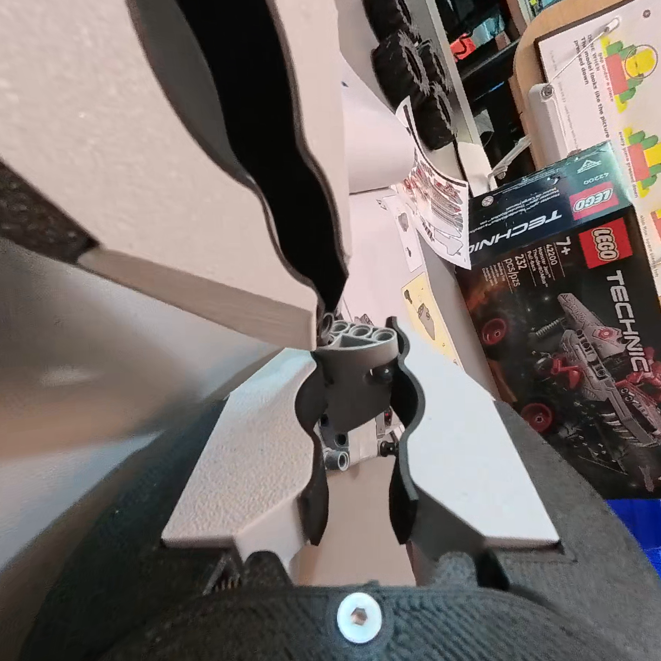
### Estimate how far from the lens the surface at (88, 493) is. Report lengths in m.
about 0.098 meters

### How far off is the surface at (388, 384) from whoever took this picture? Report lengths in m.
about 0.114 meters

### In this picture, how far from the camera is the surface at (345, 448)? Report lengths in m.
about 0.148 meters

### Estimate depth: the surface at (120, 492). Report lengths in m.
about 0.104 meters

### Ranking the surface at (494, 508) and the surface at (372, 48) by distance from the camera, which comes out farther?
the surface at (372, 48)

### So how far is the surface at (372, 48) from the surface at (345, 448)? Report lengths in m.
about 0.344 meters

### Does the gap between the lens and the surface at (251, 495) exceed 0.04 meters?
yes

